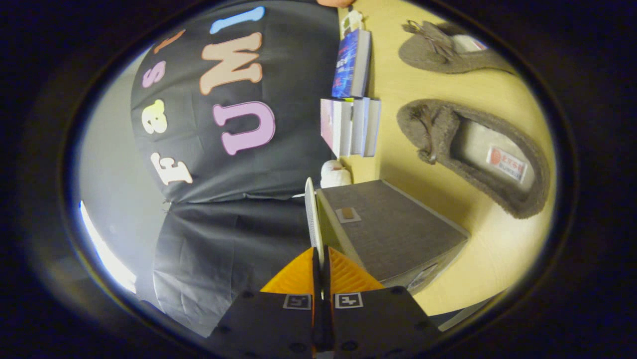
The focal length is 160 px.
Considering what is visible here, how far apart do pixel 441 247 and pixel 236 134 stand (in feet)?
3.06

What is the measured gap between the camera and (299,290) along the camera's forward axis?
0.07 meters

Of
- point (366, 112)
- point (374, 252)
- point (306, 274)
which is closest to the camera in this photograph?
point (306, 274)

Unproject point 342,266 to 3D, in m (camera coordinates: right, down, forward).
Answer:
(0.015, 0.066, 0.105)

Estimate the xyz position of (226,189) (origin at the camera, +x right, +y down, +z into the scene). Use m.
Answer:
(-0.649, 0.025, 0.967)

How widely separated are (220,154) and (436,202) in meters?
1.00

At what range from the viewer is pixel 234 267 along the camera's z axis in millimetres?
637

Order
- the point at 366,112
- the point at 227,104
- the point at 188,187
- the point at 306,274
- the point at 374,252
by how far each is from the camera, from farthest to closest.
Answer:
the point at 188,187 → the point at 227,104 → the point at 366,112 → the point at 374,252 → the point at 306,274

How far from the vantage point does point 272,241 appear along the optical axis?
2.505 ft

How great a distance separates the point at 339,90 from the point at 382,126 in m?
0.18

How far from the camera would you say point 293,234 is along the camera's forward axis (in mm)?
801

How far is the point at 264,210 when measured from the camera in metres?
0.93

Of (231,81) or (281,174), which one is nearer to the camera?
(231,81)

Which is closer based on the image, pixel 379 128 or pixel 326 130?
pixel 379 128

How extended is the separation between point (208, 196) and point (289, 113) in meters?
0.87

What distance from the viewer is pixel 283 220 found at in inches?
34.30

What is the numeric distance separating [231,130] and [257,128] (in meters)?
0.15

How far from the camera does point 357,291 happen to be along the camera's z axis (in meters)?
0.07

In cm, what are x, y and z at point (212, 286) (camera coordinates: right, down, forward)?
(-56.7, 59.4, 53.4)

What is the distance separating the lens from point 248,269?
0.63 meters

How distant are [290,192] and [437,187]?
2.964ft

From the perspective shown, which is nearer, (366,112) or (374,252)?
(374,252)

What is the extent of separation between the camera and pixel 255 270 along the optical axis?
63.4 centimetres
